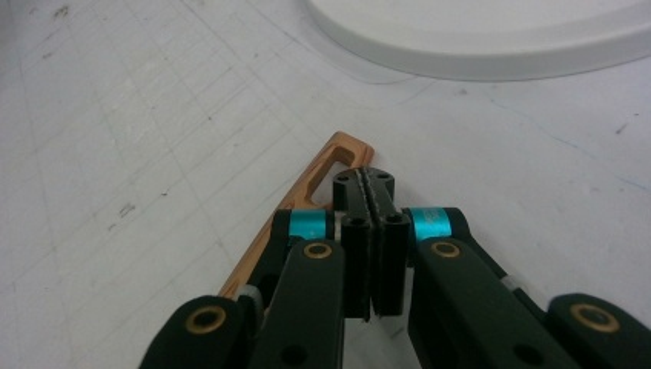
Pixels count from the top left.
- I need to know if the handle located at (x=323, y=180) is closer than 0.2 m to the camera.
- Yes
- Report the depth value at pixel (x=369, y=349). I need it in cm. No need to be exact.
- 9 cm
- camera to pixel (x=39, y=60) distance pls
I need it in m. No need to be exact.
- 0.25 m
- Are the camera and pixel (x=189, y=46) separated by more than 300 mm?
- No
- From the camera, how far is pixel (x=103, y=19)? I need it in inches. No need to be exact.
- 10 in
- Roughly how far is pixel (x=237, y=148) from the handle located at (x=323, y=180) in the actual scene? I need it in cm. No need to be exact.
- 5 cm
